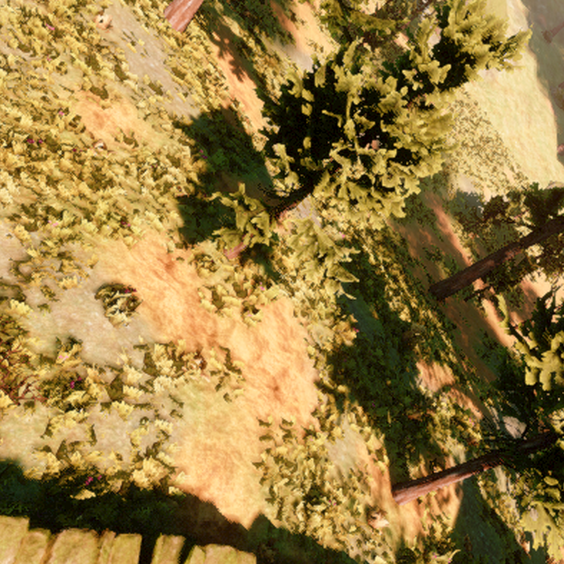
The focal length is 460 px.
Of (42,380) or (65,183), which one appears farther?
(65,183)

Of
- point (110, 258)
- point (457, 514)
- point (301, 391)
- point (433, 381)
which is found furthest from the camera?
point (433, 381)

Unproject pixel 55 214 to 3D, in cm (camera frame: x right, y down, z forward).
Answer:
(-337, -99, 742)

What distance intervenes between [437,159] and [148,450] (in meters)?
5.94

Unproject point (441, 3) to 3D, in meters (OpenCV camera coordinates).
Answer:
(11.11, -19.00, 31.62)

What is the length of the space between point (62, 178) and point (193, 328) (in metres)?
3.23

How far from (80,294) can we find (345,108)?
4661 millimetres

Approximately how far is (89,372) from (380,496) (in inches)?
241

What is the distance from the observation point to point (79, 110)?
9.09 meters

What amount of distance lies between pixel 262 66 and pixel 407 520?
15260 millimetres

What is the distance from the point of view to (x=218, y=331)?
8.42m

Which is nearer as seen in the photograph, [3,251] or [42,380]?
[42,380]

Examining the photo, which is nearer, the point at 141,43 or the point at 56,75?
the point at 56,75

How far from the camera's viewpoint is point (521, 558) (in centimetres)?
1099

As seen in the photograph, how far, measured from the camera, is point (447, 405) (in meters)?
12.9

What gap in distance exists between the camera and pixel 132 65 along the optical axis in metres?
10.8

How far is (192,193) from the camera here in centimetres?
982

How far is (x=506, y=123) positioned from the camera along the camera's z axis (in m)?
35.8

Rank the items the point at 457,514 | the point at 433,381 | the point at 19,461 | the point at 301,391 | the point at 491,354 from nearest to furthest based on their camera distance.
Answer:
the point at 19,461
the point at 301,391
the point at 457,514
the point at 433,381
the point at 491,354

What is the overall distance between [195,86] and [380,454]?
10.1 meters

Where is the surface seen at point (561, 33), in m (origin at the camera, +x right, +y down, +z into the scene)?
(34.31, -30.17, 54.35)

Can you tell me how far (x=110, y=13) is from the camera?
36.8 feet

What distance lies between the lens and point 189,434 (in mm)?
6862
